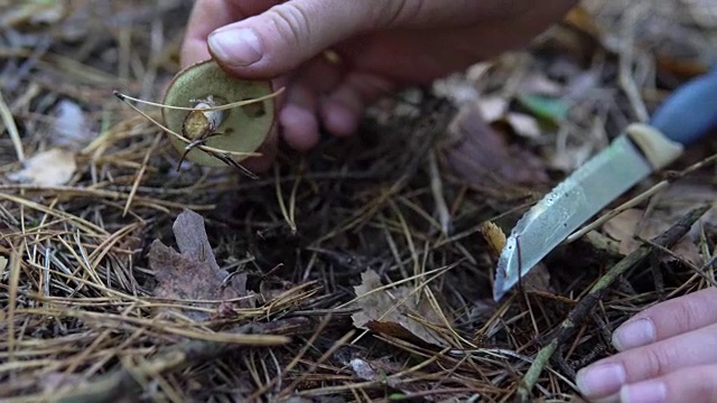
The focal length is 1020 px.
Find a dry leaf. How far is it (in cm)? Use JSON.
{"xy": [487, 153], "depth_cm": 42.1}
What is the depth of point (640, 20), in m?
0.52
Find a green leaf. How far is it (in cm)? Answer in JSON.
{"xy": [545, 106], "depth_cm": 46.1}
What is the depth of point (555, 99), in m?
0.47
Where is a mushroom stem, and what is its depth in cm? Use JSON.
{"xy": [203, 120], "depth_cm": 32.6}
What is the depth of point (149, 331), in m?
0.29
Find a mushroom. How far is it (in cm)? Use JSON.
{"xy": [215, 116], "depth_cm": 33.0}
